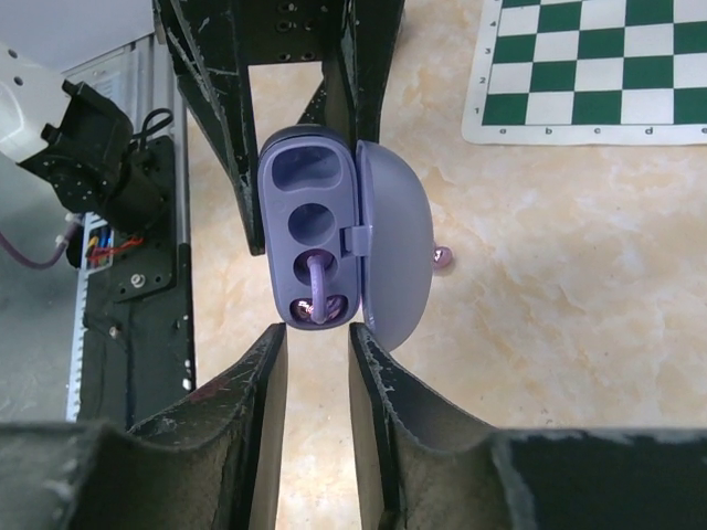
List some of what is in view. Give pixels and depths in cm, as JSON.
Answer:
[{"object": "case", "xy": [305, 183], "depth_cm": 12.9}]

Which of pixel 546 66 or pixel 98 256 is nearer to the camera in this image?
pixel 546 66

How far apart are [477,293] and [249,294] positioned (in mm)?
199

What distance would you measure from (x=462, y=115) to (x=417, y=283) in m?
0.365

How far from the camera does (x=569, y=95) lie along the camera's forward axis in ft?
1.404

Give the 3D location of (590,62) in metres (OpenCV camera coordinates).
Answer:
(0.212, -0.182, 0.437)

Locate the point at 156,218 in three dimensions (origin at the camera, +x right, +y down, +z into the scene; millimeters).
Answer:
(-202, -48, 480)

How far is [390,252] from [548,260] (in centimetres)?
28.6

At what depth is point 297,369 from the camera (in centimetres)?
38.9

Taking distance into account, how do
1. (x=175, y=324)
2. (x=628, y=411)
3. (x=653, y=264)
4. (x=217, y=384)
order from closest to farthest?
(x=217, y=384) → (x=628, y=411) → (x=653, y=264) → (x=175, y=324)

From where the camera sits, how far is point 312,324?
151 millimetres

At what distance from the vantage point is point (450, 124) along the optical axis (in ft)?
1.481

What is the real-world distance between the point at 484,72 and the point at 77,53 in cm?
55.7

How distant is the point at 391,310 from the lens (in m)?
0.130

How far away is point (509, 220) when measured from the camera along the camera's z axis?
395 millimetres

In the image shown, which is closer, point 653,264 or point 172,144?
point 653,264

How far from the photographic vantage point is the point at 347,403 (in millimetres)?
366

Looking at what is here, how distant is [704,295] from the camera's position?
33.3cm
